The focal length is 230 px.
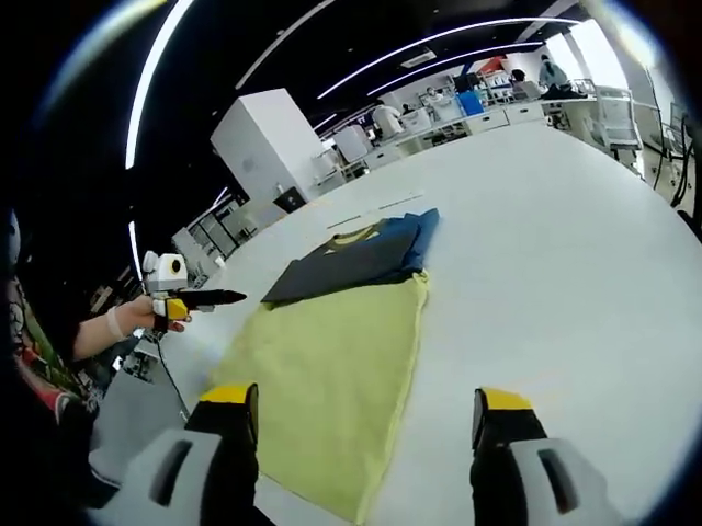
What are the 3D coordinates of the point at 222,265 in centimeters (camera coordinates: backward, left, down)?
(-157.6, 110.6, -12.0)

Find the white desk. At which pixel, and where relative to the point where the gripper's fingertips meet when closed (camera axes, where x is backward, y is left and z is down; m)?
(548, 252), offset (-0.047, -0.172, -0.083)

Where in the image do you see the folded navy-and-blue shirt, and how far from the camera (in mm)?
(355,255), 375 mm

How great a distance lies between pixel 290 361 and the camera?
10.23 inches

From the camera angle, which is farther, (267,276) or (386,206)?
(267,276)

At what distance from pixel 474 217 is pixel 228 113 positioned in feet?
11.334

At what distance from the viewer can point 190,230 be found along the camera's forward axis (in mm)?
4797

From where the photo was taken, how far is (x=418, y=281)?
0.798 ft

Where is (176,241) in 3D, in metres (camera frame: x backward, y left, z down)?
(-4.520, 4.863, -1.025)

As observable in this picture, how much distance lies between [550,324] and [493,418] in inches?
4.19

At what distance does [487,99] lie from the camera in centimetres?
333.6

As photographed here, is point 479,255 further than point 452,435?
Yes

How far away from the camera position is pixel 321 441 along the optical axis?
0.154 meters

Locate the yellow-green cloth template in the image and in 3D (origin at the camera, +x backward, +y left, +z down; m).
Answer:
(329, 367), at (-0.220, 0.034, 0.087)

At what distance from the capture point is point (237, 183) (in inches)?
118.07

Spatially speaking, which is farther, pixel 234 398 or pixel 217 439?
pixel 234 398

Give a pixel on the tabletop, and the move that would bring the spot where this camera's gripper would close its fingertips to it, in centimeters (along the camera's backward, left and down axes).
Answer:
[548,230], offset (-6.6, -19.5, -11.2)

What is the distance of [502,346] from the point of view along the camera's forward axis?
0.142 m

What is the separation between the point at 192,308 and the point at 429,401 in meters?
0.398

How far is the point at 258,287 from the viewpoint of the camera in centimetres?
56.6

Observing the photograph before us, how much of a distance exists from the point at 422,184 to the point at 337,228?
0.244m
